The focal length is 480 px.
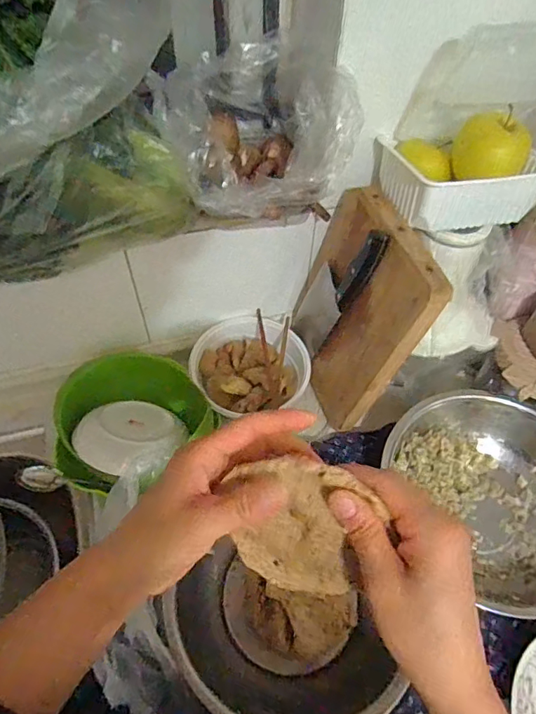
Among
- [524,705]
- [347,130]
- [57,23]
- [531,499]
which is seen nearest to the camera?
[57,23]

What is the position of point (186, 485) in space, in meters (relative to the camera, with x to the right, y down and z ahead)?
(-0.045, 0.070, 0.263)

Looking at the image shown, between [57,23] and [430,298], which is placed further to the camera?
[430,298]

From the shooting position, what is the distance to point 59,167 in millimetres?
431

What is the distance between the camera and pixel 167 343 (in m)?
0.749

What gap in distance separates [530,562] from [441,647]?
463mm

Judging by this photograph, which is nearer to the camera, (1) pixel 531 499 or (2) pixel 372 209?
(2) pixel 372 209

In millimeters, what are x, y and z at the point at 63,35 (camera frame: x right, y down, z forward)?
(-146, -230, 343)

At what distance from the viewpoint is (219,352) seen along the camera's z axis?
0.741 metres

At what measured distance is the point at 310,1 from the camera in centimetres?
56.2

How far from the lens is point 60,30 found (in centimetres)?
34.2

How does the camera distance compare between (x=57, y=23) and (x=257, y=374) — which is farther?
(x=257, y=374)

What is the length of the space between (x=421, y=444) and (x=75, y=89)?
1.826 ft

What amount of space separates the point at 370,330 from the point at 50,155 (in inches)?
15.03

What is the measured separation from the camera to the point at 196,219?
0.555 meters

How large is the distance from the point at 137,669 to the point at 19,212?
449 millimetres

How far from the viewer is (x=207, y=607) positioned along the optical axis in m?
0.572

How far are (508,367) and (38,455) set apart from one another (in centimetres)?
65.7

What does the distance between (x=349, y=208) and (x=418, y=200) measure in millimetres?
103

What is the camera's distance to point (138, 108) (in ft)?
1.795

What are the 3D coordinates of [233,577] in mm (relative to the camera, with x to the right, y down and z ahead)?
(-41, 268, 581)

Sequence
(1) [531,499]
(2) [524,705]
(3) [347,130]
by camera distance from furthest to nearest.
(1) [531,499] > (2) [524,705] > (3) [347,130]

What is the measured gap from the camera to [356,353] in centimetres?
61.0
